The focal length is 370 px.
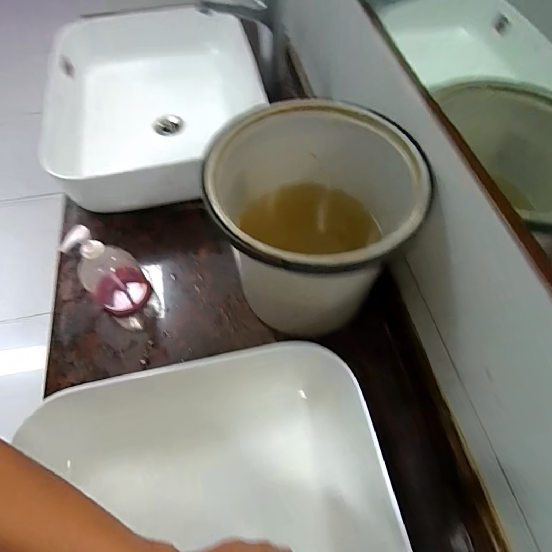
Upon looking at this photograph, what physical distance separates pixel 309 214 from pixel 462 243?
23.6 cm

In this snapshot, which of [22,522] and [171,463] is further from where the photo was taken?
[171,463]

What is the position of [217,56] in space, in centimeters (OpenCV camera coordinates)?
(-13.4, -50.3, 83.8)

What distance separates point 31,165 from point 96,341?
4.520 ft

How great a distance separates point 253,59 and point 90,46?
381mm

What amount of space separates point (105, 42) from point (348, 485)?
997mm

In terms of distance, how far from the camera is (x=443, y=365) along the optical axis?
0.482 m

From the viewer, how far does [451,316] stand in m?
0.484

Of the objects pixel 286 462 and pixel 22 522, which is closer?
pixel 22 522

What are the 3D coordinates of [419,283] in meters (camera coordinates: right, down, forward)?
(0.197, 0.010, 0.502)

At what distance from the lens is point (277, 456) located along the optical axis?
471 mm

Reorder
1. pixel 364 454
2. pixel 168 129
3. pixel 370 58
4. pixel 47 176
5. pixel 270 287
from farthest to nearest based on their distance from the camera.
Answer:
pixel 47 176, pixel 370 58, pixel 168 129, pixel 270 287, pixel 364 454

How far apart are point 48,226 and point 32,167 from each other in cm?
26.7

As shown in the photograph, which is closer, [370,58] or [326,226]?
[326,226]

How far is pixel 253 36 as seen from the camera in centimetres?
70.7

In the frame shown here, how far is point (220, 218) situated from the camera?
39.2 cm

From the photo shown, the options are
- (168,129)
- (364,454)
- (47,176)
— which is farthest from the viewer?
(47,176)

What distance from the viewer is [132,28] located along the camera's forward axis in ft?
2.591

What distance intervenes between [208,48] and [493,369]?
2.740 ft

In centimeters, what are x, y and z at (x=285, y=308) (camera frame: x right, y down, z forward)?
(1.5, 5.2, 57.7)

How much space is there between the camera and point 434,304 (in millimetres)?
495

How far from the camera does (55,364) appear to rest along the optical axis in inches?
22.08

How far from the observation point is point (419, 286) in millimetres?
503
